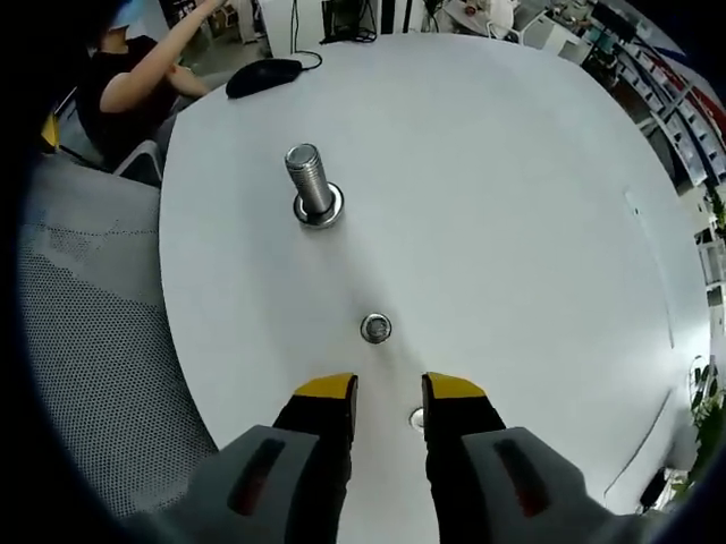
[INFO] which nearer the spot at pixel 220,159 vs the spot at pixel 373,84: The spot at pixel 220,159
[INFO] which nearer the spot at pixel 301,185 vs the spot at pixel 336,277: The spot at pixel 301,185
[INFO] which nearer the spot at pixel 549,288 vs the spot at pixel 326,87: The spot at pixel 549,288
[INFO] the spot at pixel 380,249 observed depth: 17cm
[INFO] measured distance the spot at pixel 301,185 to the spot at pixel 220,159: 15cm
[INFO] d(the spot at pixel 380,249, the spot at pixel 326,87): 22cm
